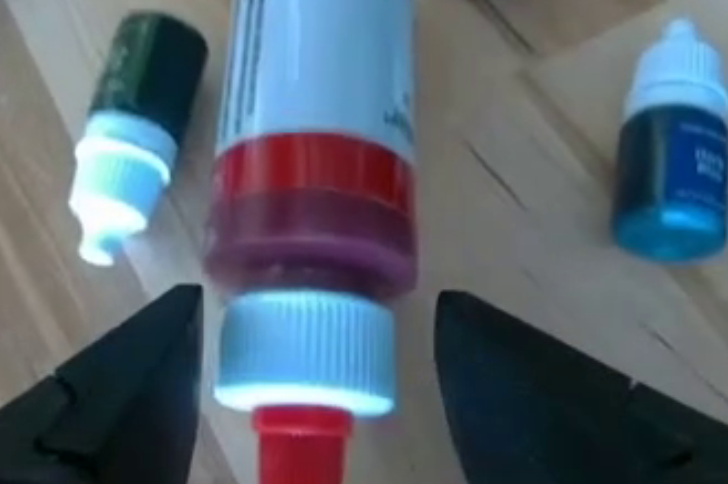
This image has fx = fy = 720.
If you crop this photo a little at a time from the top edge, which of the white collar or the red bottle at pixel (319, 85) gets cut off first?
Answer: the red bottle
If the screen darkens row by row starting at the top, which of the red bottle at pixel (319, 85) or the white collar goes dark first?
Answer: the red bottle
